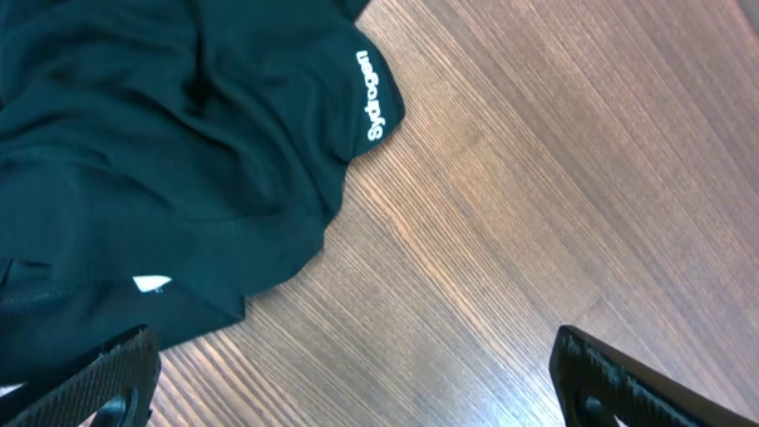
How far to go forward till I'm level with the black garment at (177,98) in centimetres? Tell me briefly.
=> Around 12.7 cm forward.
What horizontal-and-vertical displacement aligns the gripper with the black garment in centimetres? Answer in a sentence.
=> Go 8.7 cm left and 3.1 cm up.
